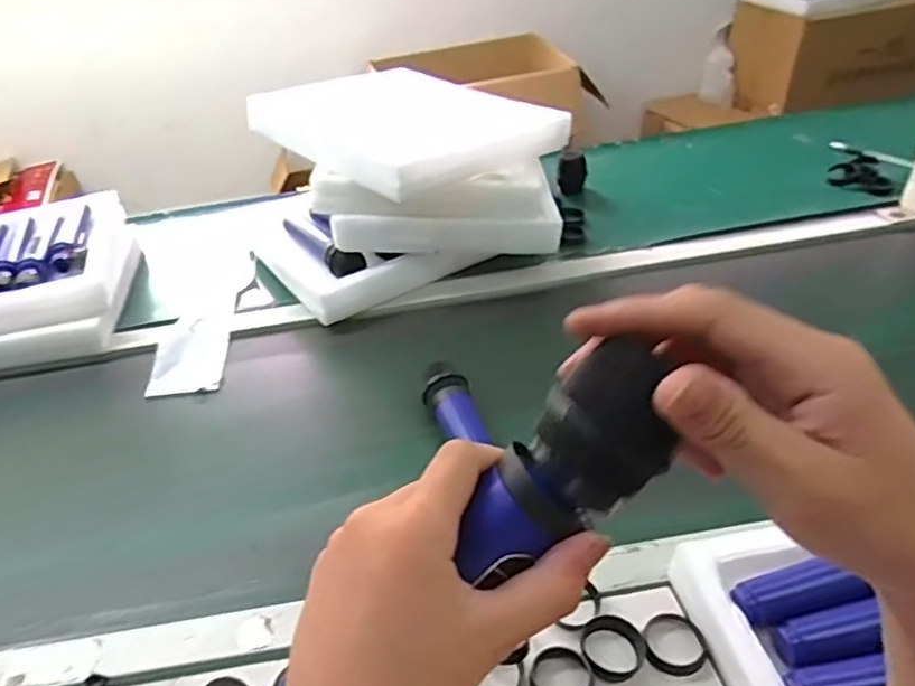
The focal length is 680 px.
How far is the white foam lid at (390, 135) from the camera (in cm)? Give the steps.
Edge pixels: (247, 99), (571, 125)
Actual size ≈ 44.0 cm
Apparent size = √((571 − 247)² + (125 − 99)²) = 325 px
Depth = focal length × actual size / apparent size = 680 × 44.0 / 325 = 92.1 cm
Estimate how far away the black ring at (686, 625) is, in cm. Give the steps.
Edge pixels: (644, 646), (707, 646)
Actual size ≈ 4.6 cm
Apparent size = 707 − 644 = 63 px
Depth = focal length × actual size / apparent size = 680 × 4.6 / 63 = 49.7 cm
